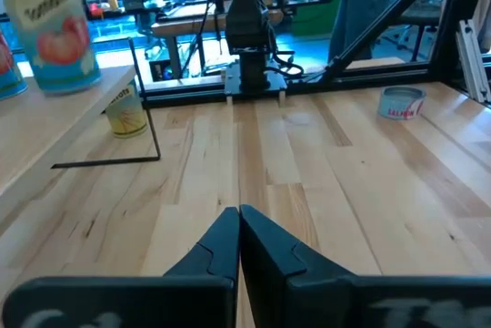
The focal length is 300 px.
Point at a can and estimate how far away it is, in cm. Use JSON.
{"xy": [49, 21], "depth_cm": 27.2}
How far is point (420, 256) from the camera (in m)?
0.265
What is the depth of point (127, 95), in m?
0.510
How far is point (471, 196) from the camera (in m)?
0.317
